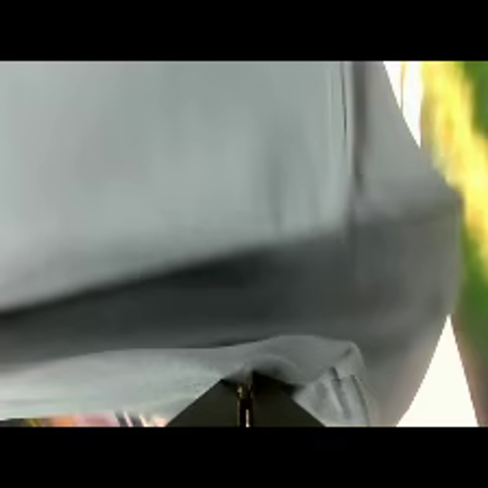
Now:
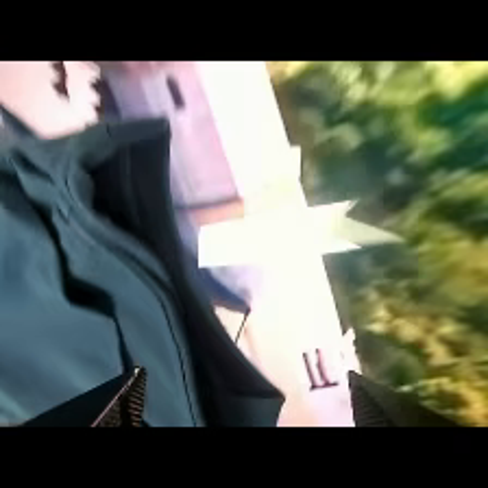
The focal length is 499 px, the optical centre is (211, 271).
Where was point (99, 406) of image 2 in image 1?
on the gripper
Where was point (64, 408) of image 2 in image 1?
on the gripper
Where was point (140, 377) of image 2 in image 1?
on the gripper
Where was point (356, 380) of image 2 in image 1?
on the gripper
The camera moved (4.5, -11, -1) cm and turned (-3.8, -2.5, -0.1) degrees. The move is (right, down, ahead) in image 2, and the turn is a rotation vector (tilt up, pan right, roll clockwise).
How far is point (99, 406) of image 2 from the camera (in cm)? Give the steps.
Match in image 1: it moves with the camera, so can't triangulate
Depth ≈ 15.2 cm
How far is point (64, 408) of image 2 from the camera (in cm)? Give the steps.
Match in image 1: it moves with the camera, so can't triangulate
Depth ≈ 14.8 cm
